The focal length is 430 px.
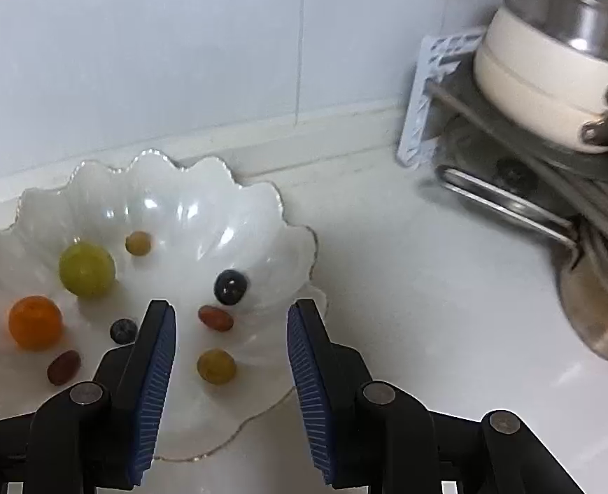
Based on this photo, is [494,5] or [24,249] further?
[494,5]

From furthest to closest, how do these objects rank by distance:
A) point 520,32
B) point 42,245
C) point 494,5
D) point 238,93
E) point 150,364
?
1. point 494,5
2. point 238,93
3. point 42,245
4. point 520,32
5. point 150,364

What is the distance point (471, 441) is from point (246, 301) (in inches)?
11.13

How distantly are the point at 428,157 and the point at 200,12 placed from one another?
12.22 inches

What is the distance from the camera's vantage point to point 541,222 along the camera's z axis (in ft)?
1.211

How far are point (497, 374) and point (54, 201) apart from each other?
16.51 inches

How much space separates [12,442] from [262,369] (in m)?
0.237

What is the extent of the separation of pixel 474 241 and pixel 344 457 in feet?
1.307

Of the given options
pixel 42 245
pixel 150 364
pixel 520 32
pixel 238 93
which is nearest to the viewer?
pixel 150 364

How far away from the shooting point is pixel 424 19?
0.425m

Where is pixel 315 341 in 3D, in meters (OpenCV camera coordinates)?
(0.003, 0.023, 0.104)

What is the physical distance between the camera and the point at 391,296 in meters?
0.381

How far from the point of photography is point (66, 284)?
313 millimetres

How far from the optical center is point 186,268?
369mm

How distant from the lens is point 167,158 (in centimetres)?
40.9

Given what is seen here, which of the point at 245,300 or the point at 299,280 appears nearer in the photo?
the point at 299,280

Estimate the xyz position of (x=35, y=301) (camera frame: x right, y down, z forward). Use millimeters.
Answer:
(-206, 48, 288)

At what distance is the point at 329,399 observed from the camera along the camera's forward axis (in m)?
0.085

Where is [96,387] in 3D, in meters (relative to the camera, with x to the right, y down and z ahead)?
(-0.040, 0.029, 0.075)

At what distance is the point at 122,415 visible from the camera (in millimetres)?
73

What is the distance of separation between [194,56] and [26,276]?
9.89 inches

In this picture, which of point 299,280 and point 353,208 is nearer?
point 299,280

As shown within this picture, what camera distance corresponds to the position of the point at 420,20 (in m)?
0.424
